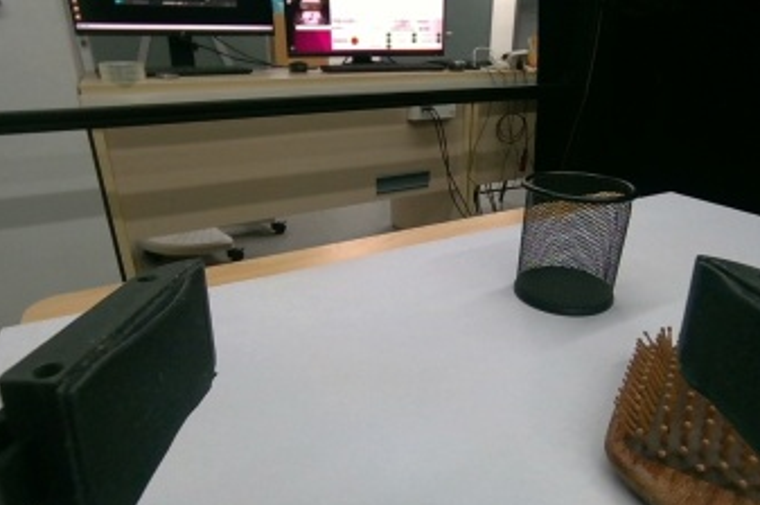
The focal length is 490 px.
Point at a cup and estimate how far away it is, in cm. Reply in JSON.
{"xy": [576, 217], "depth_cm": 36.6}
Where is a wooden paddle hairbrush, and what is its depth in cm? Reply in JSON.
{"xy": [686, 463], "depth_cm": 22.3}
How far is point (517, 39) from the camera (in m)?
3.398
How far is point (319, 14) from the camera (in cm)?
168.1
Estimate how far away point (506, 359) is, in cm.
33.6
